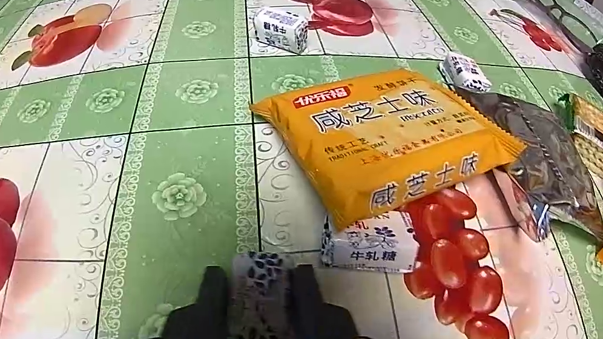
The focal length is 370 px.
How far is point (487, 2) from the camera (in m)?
0.29
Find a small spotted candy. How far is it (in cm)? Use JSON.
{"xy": [260, 298], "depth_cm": 11.6}
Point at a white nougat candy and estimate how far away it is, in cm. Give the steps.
Position in the image: (369, 246)
Opposite edges: (367, 270), (371, 219)
Size in the image = sqrt((371 - 367)^2 + (270 - 219)^2) = 51 px
Physical size ≈ 1.8 cm
Depth = focal length * physical size / size in the image = 370 * 1.8 / 51 = 13.1 cm
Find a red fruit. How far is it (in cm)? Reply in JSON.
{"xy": [341, 13], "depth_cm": 24.9}
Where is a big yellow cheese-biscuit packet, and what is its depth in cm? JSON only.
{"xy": [381, 141], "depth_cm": 13.5}
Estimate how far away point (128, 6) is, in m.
0.27
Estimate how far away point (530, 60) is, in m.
0.23
